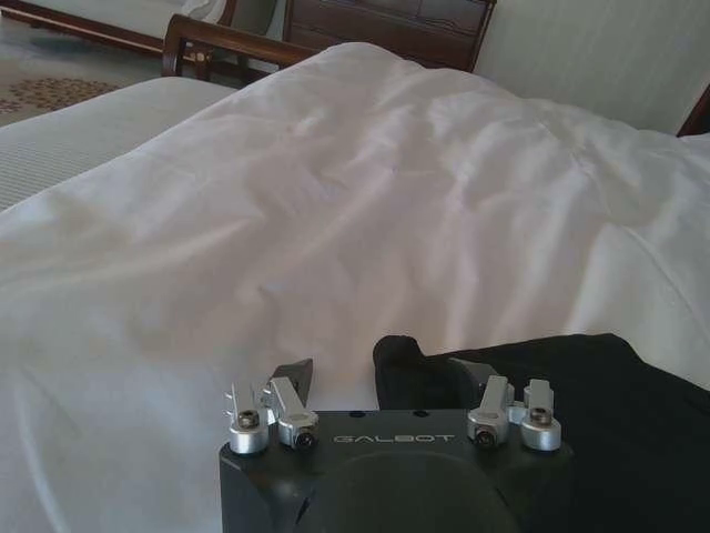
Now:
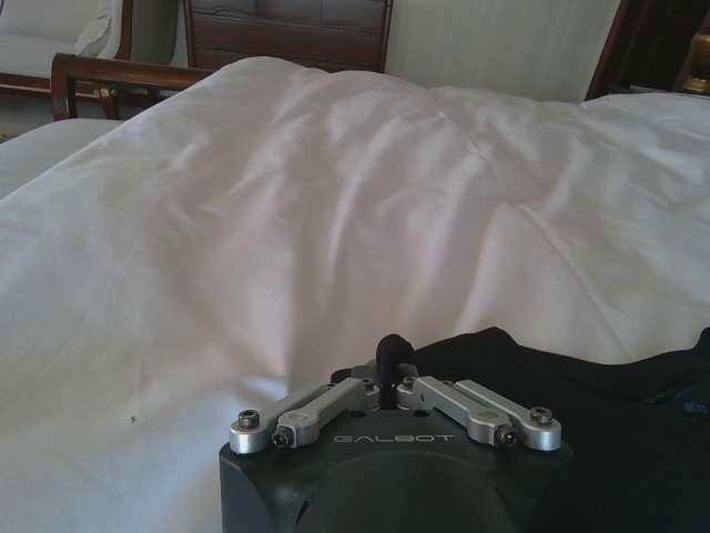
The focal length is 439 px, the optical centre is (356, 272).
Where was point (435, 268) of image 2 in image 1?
[542, 272]
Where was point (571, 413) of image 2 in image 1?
[686, 434]
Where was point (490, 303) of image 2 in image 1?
[598, 315]
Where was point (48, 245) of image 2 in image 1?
[202, 185]
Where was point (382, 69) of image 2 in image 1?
[472, 71]
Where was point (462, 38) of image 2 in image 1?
[558, 52]
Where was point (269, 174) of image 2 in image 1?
[382, 156]
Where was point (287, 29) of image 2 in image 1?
[384, 19]
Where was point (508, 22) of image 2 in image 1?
[611, 42]
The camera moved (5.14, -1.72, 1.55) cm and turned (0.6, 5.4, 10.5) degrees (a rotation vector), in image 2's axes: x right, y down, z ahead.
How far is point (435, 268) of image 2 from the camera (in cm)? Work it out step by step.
Match in image 1: (542, 272)
Lens distortion: small
With the camera's turn undone = (542, 272) rotated by (-0.6, -5.4, -10.5) degrees = (493, 247)
Parallax in x = 493 - 435 = 58 px
Pixels from centre = 493 - 356 = 137 px
Depth = (focal length * move right - pixels from centre * move ahead) / parallax = (439 * 5.14 - 137 * 1.55) / 58 = (2256.46 - 212.35) / 58 = 2044.11 / 58 = 35.2 cm
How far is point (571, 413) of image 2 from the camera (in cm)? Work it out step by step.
Match in image 1: (686, 434)
Lens distortion: small
With the camera's turn undone = (686, 434) rotated by (-0.6, -5.4, -10.5) degrees = (649, 373)
Parallax in x = 649 - 571 = 78 px
Pixels from centre = 649 - 356 = 293 px
Depth = (focal length * move right - pixels from centre * move ahead) / parallax = (439 * 5.14 - 293 * 1.55) / 78 = (2256.46 - 454.15) / 78 = 1802.31 / 78 = 23.1 cm
